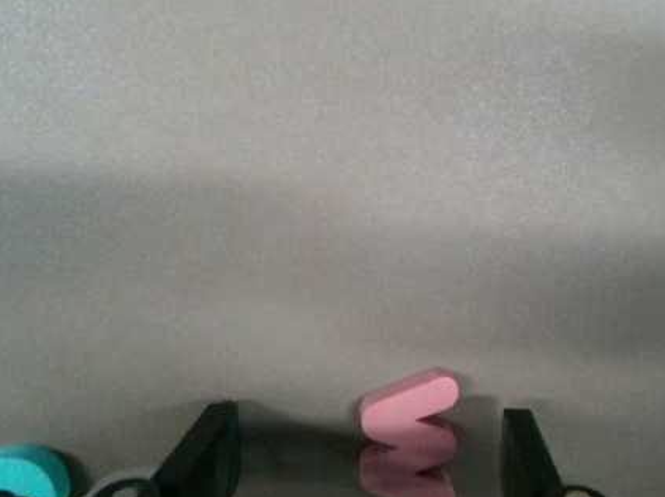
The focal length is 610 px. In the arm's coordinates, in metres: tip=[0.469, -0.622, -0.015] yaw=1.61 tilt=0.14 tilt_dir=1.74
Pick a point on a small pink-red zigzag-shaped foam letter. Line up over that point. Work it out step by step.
Small pink-red zigzag-shaped foam letter: at (409, 406)
Where the gripper would land: (369, 451)
Error right in the image ≈ 0.010 m
Error up in the image ≈ 0.017 m
Image right, in the arm's axes = (cos(yaw), sin(yaw)) = (cos(1.61), sin(1.61)) = (-0.039, 0.999)
Image up, in the arm's axes = (-sin(yaw), cos(yaw)) = (-0.999, -0.039)
Move = error right × image right + error up × image up = 0.010 × (-0.039, 0.999) + 0.017 × (-0.999, -0.039) = (-0.017, 0.009) m
Target = tip + move = (0.469, -0.622) + (-0.017, 0.009) = (0.452, -0.613) m
Length of the move = √((-0.017)² + 0.009²) = 0.019 m
Lined up before the move (within 0.02 m)? 0.019 < 0.02, so yes
